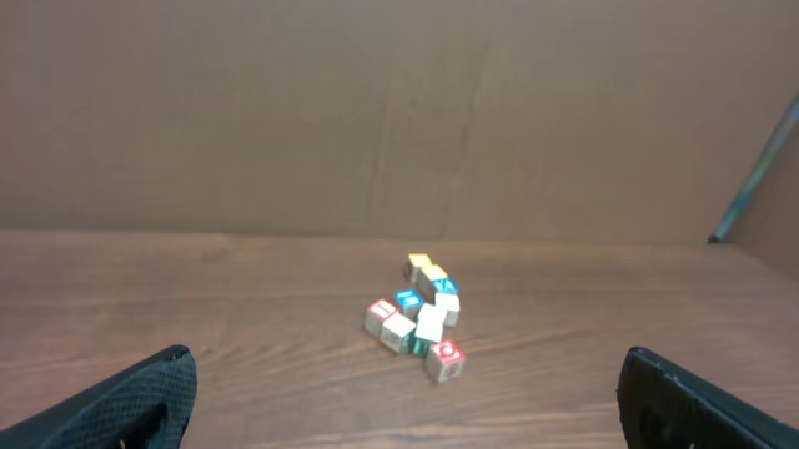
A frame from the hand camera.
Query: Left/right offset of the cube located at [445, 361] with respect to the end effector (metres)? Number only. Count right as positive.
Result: 0.047
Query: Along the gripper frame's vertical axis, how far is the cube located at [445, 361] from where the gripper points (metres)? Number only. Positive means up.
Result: -0.249
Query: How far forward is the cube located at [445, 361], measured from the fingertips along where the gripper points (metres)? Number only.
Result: 0.255
